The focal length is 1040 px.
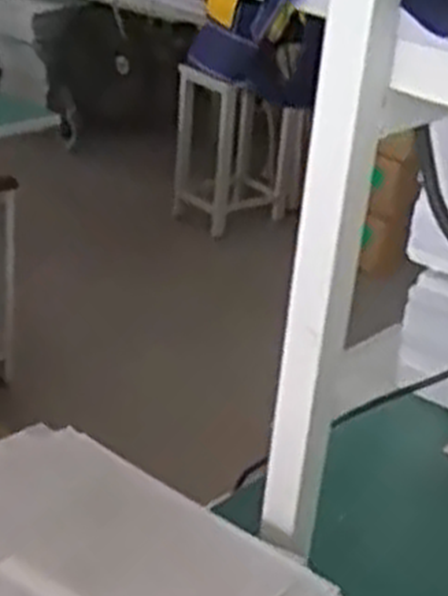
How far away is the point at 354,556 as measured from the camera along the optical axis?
0.953 m

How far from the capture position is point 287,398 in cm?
71.7

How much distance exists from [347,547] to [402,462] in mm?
117

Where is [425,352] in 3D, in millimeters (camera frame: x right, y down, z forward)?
(201, 55, 1034)

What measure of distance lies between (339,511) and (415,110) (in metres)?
0.460

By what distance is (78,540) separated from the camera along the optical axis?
2.230ft

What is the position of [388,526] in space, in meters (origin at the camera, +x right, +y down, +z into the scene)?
(0.159, 0.221, 0.982)

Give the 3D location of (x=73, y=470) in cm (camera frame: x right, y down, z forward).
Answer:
(-11.0, 12.6, 75.1)

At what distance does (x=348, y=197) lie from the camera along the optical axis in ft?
2.152

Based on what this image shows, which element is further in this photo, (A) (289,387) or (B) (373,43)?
(A) (289,387)

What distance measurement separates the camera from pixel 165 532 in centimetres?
68.9

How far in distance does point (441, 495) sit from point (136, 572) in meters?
0.440

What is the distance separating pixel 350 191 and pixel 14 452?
13.15 inches

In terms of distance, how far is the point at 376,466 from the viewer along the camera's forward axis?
1028 mm

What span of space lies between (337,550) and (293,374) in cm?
31.6

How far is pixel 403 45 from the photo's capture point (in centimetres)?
62.4

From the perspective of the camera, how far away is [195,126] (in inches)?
112.02

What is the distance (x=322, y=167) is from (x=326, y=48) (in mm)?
69

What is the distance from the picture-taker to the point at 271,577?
0.666 m
